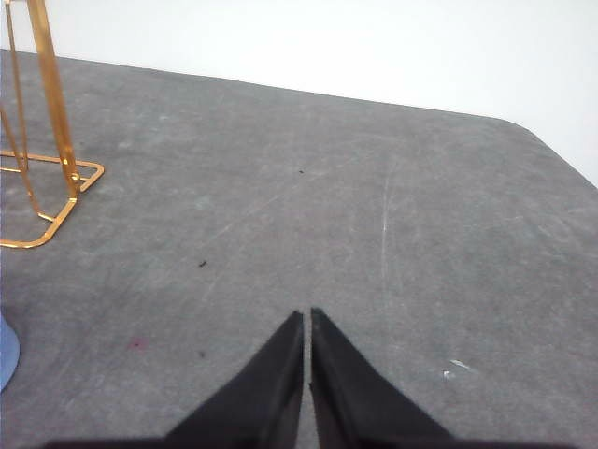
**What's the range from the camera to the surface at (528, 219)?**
17.2 inches

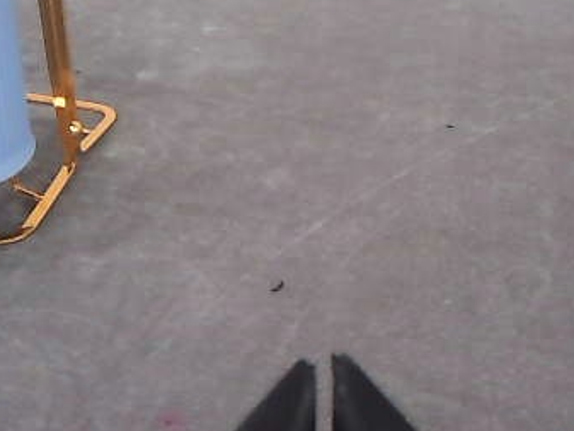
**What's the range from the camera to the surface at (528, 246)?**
13.9 inches

